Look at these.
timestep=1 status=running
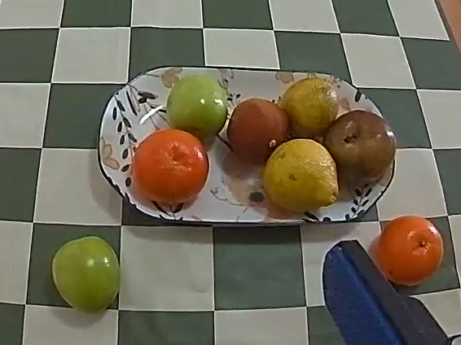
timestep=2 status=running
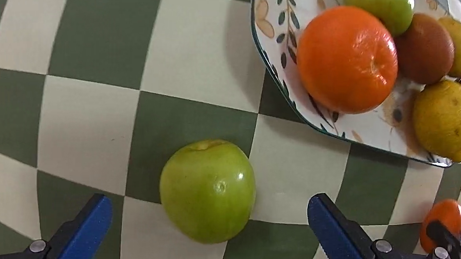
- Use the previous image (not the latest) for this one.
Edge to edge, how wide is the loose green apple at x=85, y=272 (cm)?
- The physical width of the loose green apple at x=85, y=272 comes out to 5.4 centimetres.
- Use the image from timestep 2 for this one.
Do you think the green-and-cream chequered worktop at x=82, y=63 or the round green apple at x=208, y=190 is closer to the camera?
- Of the green-and-cream chequered worktop at x=82, y=63 and the round green apple at x=208, y=190, nearest the camera position is the round green apple.
